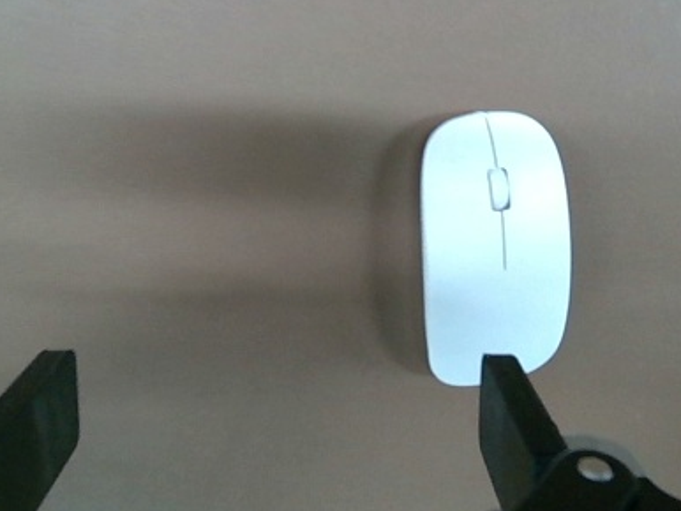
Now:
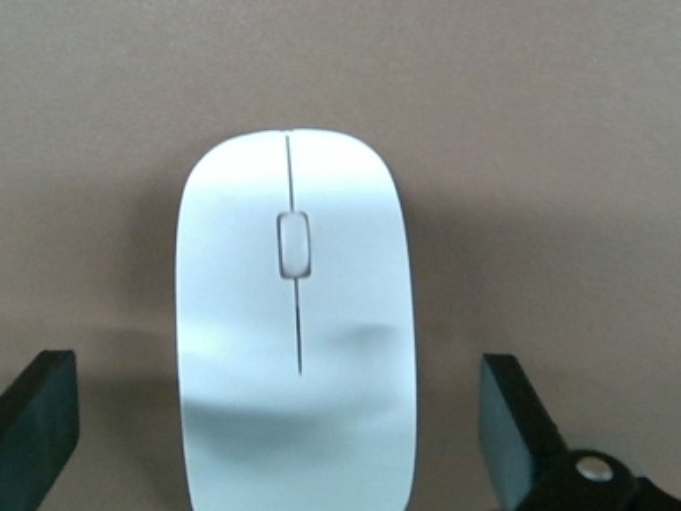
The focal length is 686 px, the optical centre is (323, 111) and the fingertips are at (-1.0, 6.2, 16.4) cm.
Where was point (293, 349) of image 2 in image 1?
[500, 254]
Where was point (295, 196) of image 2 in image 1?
[497, 158]
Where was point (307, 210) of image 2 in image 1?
[506, 167]
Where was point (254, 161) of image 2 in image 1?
[469, 135]
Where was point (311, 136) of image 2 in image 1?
[503, 117]
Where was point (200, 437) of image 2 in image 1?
[441, 310]
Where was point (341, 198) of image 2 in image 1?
[525, 158]
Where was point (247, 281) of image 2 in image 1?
[471, 213]
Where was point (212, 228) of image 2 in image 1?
[446, 180]
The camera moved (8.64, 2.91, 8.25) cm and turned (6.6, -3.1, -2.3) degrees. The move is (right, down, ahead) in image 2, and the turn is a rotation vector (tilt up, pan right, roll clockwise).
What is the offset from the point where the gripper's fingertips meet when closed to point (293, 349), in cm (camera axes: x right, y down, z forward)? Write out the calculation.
Same point in image 1: (500, 254)
Lens distortion: small
Without the rotation = (500, 254) rotated by (-6.6, 3.1, 2.3) degrees = (539, 350)
Shift in x = 539 - 293 = 246 px
Pixels from centre = 539 - 323 = 216 px
Depth = (focal length · move right - pixels from centre · move ahead) / shift = (686 · 8.64 - 216 · 8.25) / 246 = (5927.04 - 1782) / 246 = 4145.04 / 246 = 16.8 cm
Right of the camera = (x - centre x) · depth / focal length = (293 - 323) · 16.8 / 686 = -0.7 cm
Down from the camera = (y - centre y) · depth / focal length = (349 - 111) · 16.8 / 686 = 5.8 cm
From the fingertips = (right, down, depth) - fingertips = (-0.7, 5.8, 16.8) - (-1.0, 6.2, 16.4) = (0.3, -0.4, 0.4) cm
Is that point where the fingertips would close? maybe
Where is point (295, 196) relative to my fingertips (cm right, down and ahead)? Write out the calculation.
Same point in image 1: (497, 158)
Lens distortion: small
Without the rotation = (497, 158) rotated by (-6.6, 3.1, 2.3) degrees = (536, 248)
Shift in x = 536 - 295 = 241 px
Pixels from centre = 536 - 323 = 213 px
Depth = (focal length · move right - pixels from centre · move ahead) / shift = (686 · 8.64 - 213 · 8.25) / 241 = (5927.04 - 1757.25) / 241 = 4169.79 / 241 = 17.3 cm
Right of the camera = (x - centre x) · depth / focal length = (295 - 323) · 17.3 / 686 = -0.7 cm
Down from the camera = (y - centre y) · depth / focal length = (196 - 111) · 17.3 / 686 = 2.1 cm
From the fingertips = (right, down, depth) - fingertips = (-0.7, 2.1, 17.3) - (-1.0, 6.2, 16.4) = (0.3, -4.1, 0.9) cm
Is that point where the fingertips would close? no
